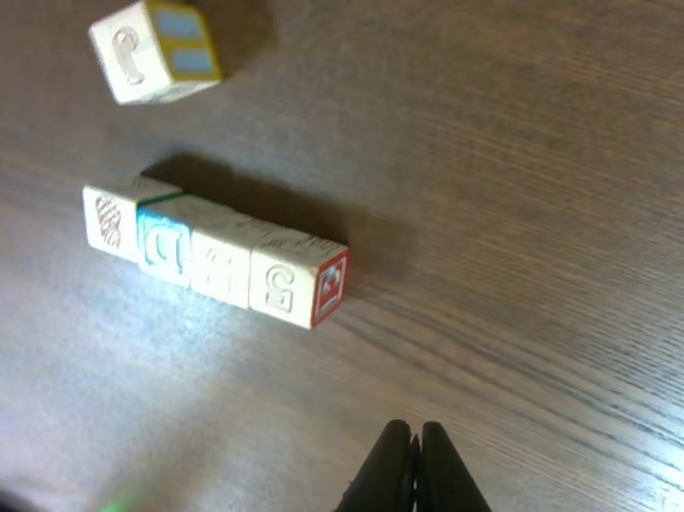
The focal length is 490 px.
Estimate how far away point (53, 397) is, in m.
0.34
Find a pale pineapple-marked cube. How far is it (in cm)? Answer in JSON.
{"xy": [112, 200], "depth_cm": 21.4}
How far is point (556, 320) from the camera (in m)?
0.20
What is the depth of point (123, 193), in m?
0.22
